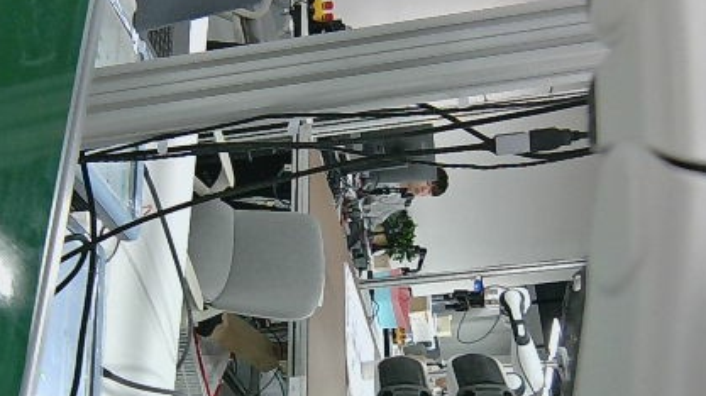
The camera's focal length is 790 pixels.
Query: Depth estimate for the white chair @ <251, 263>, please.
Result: 2.061 metres
